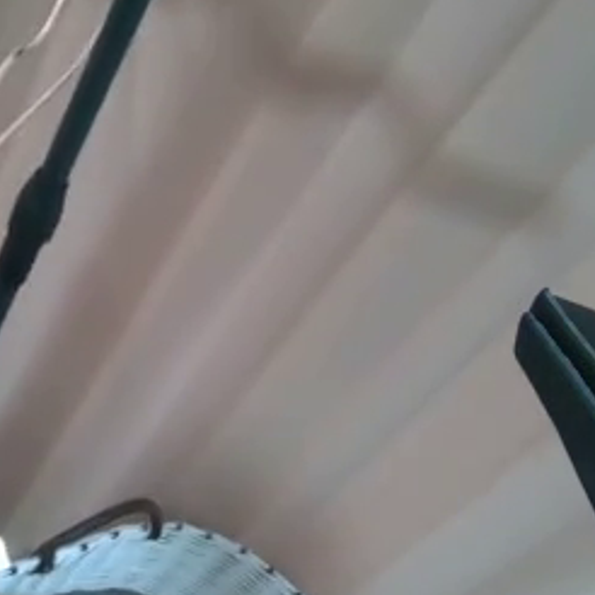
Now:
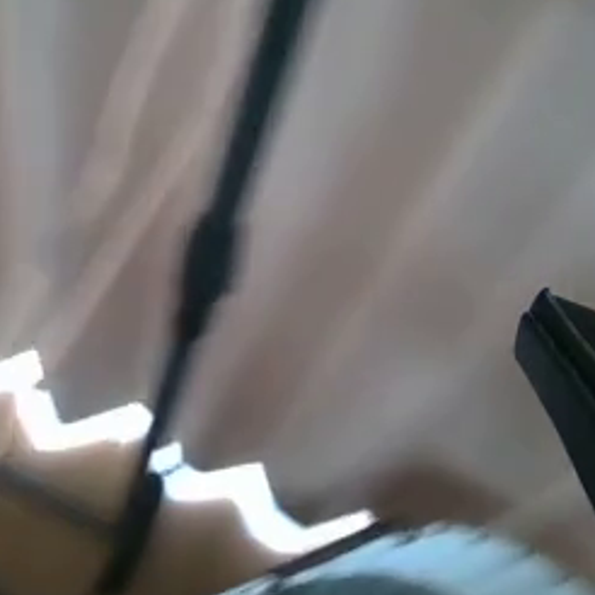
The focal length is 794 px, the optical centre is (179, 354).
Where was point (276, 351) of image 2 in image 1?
[31, 392]
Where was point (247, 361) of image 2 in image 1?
[3, 404]
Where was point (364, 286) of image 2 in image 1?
[111, 322]
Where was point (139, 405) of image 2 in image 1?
out of view
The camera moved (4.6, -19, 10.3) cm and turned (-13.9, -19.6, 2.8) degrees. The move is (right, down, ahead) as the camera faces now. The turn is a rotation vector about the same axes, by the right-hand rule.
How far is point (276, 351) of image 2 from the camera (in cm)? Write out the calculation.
Same point in image 1: (31, 392)
Lens distortion: small
Without the rotation = (31, 392) rotated by (13.9, 19.6, -2.8) degrees = (304, 196)
Shift in y = 196 − 351 = -155 px
Pixels from centre = 196 − 354 = -158 px
Depth = (focal length × move down − pixels from centre × move ahead) / shift = (794 × (-19) − (-158) × 10.3) / (-155) = (-15086 − (-1627.4)) / (-155) = -13458.6 / (-155) = 86.8 cm
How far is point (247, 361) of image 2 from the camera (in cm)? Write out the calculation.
Same point in image 1: (3, 404)
Lens distortion: small
Without the rotation = (3, 404) rotated by (13.9, 19.6, -2.8) degrees = (276, 211)
Shift in y = 211 − 361 = -150 px
Pixels from centre = 211 − 354 = -143 px
Depth = (focal length × move down − pixels from centre × move ahead) / shift = (794 × (-19) − (-143) × 10.3) / (-150) = (-15086 − (-1472.9)) / (-150) = -13613.1 / (-150) = 90.8 cm
